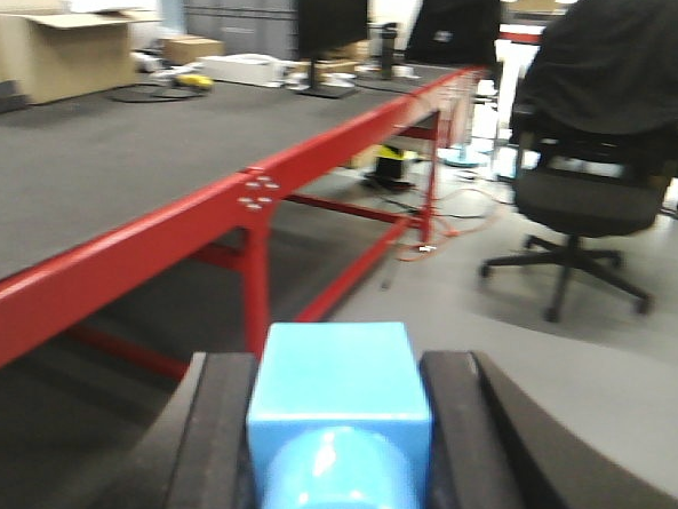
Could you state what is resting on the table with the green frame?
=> The table's frame is red, not green; a monitor, boxes and cables rest on it.
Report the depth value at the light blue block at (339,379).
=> about 0.10 m
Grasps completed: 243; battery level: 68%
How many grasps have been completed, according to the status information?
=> 243 grasps
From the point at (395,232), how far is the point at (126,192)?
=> about 1.68 m
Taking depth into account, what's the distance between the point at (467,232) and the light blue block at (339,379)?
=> about 2.70 m
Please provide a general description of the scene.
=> The photo shows an indoor workspace with a long, dark-topped table on a metal frame, on which a monitor, cardboard boxes and cables rest. An office chair draped with dark fabric stands on the grey floor to the right. In the foreground, a light blue object is positioned between the dark fingers of a gripper.
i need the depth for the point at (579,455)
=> about 0.08 m
